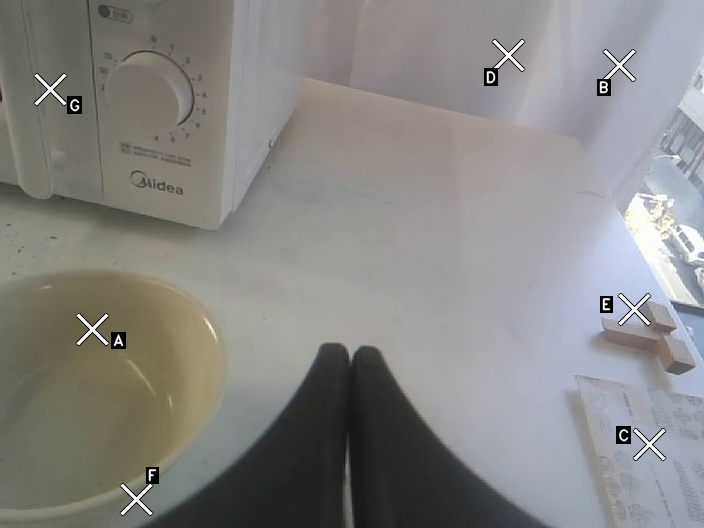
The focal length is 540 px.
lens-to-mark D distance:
29.0 inches
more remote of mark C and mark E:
mark E
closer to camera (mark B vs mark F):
mark F
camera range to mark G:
12.8 inches
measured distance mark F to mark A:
3.5 inches
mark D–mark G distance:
23.2 inches
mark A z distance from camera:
11.2 inches
